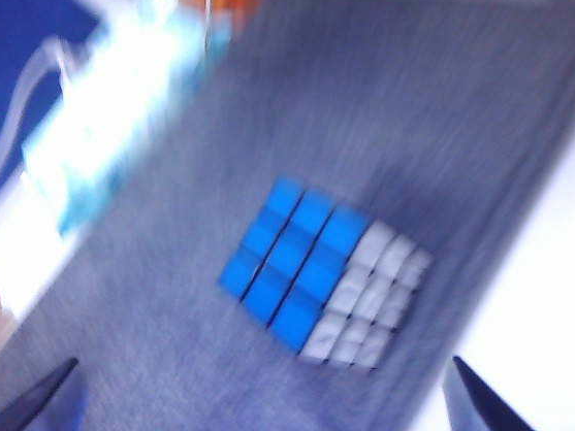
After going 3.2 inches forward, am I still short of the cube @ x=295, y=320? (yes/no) No
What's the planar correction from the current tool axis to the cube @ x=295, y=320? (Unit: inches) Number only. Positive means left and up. [-0.1, -2.1]
